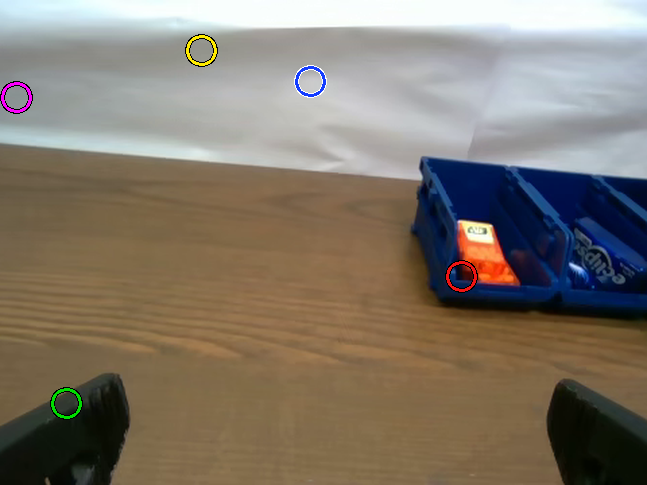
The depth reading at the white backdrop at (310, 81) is 55.3 centimetres.
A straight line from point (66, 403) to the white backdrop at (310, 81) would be 52.6 centimetres long.
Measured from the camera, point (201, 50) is 53.6 centimetres away.
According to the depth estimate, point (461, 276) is 39.0 centimetres from the camera.
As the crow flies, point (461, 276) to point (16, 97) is 59.9 centimetres.
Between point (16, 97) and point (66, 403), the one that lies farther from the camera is point (16, 97).
